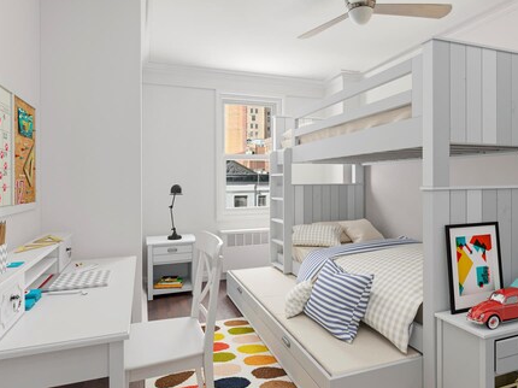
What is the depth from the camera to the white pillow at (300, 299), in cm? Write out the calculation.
Edges: (306, 280), (288, 318)
Real size across the line of sight ≈ 28.0 cm
Apparent size = sqrt((306 - 288)^2 + (318 - 280)^2) = 42 px
Focal length ≈ 390 px
Depth = focal length * real size / apparent size = 390 * 28.0 / 42 = 260.0 cm
